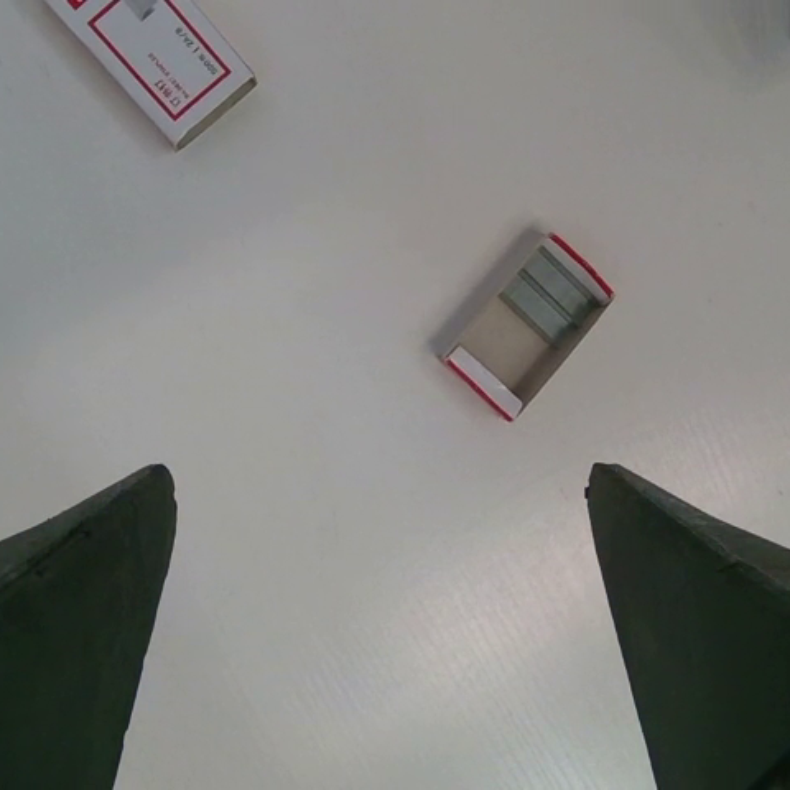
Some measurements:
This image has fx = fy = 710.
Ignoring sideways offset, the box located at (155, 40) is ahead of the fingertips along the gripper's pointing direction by 17 cm.
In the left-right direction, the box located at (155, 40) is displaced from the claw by 8 cm left.
